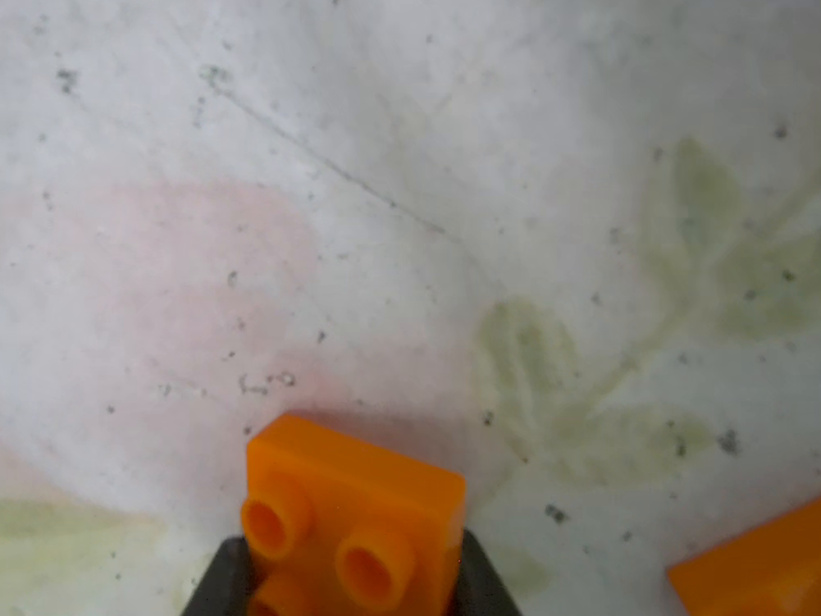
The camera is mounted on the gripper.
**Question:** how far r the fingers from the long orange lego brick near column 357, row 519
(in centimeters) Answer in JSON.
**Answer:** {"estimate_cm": 2.4}

